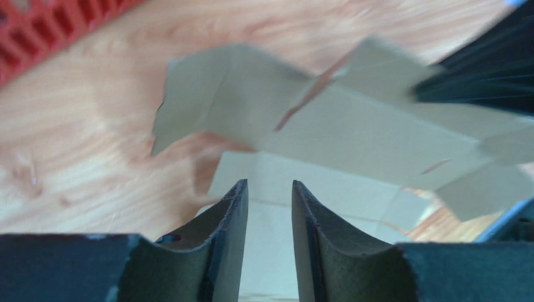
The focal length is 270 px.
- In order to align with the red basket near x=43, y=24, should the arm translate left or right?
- Should be left.
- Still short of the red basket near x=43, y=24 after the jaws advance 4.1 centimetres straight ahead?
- yes
